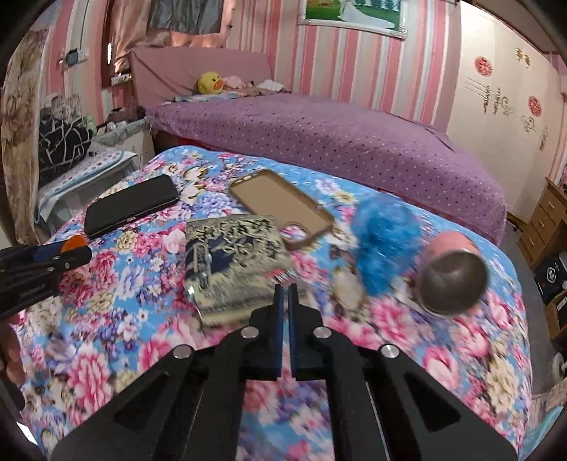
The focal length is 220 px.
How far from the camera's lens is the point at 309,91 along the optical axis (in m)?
2.368

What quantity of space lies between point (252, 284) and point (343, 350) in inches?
4.23

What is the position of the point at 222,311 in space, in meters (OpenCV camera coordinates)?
(-0.046, 0.058, 0.151)

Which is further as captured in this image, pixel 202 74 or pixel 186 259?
pixel 202 74

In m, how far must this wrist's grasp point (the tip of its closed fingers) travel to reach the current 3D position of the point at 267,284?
0.038

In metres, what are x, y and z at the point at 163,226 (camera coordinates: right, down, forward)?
(-0.148, -0.008, 0.239)

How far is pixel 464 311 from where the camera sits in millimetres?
151

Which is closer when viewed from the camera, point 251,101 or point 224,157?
point 224,157

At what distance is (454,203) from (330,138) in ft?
1.866

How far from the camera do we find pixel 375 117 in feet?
4.139

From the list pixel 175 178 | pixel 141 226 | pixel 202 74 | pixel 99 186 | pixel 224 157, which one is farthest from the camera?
pixel 202 74

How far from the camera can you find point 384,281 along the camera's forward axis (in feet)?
0.555

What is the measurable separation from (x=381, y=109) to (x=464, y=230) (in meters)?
2.541

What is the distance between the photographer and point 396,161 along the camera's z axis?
2.348 ft

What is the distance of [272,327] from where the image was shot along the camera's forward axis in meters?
0.085

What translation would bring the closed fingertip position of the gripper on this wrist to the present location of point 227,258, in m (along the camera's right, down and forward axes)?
(-0.050, -0.015, 0.054)

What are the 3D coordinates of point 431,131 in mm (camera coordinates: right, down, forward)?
(1286, -887, 1429)

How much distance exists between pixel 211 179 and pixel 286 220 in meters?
0.149

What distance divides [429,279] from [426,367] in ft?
0.306

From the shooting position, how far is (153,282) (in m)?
0.182

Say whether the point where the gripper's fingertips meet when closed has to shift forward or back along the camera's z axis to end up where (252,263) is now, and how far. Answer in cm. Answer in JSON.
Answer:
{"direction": "forward", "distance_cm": 5.0}

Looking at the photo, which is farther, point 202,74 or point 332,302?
point 202,74

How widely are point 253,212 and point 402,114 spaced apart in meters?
2.683

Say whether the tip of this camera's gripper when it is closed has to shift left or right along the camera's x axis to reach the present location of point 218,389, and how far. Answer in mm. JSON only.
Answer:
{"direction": "left", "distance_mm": 20}

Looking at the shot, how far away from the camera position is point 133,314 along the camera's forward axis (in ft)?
0.499

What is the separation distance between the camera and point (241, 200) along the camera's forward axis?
0.273 meters

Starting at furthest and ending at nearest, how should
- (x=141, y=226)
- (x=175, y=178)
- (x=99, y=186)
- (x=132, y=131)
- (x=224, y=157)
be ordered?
1. (x=132, y=131)
2. (x=99, y=186)
3. (x=224, y=157)
4. (x=175, y=178)
5. (x=141, y=226)
